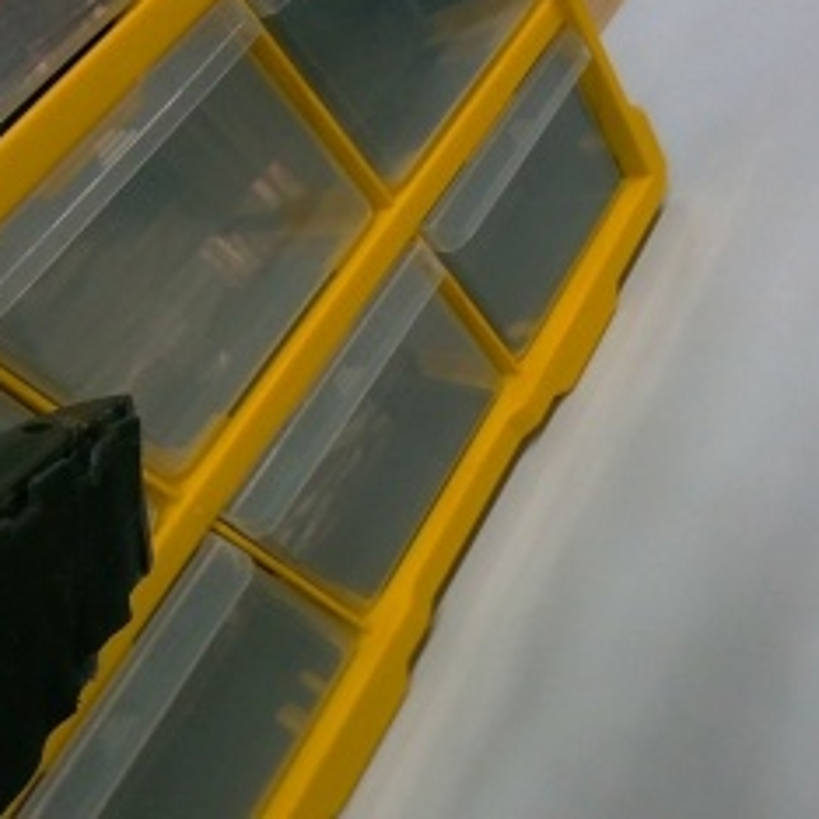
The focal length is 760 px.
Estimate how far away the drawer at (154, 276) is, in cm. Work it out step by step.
Actual span ≈ 11.1 cm
Opposite edges: (47, 394), (300, 118)
Span in pixels = sqrt((300 - 47)^2 + (394 - 118)^2) = 374 px
Distance = focal length * actual span / span in pixels = 760 * 11.1 / 374 = 22.6 cm
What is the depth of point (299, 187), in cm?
24.1
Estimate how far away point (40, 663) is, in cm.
7.0
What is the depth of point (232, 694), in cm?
24.2
